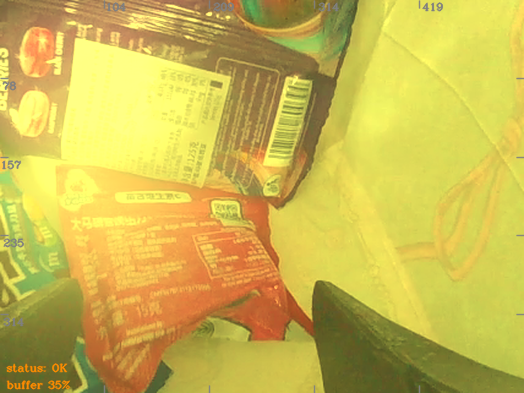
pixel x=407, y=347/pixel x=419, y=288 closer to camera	Pixel x=407, y=347
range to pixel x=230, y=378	180 mm
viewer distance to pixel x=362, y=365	98 mm
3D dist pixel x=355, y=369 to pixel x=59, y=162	154 mm
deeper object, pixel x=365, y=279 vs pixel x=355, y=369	Pixel x=365, y=279
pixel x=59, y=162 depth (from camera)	201 mm
